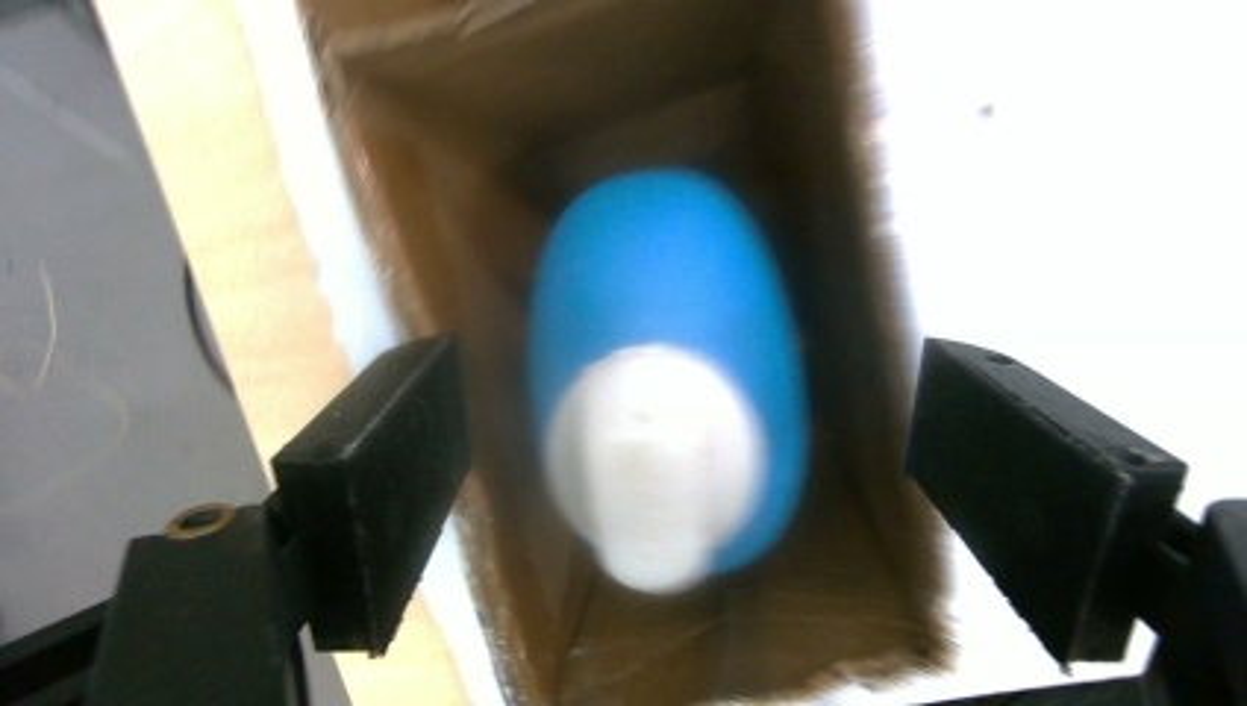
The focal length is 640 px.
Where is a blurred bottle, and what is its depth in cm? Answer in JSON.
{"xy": [669, 286], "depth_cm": 12.4}
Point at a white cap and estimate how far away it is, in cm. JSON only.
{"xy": [657, 480], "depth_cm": 12.1}
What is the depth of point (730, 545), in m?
0.127
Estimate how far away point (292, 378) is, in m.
0.338
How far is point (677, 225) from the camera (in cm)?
13.2
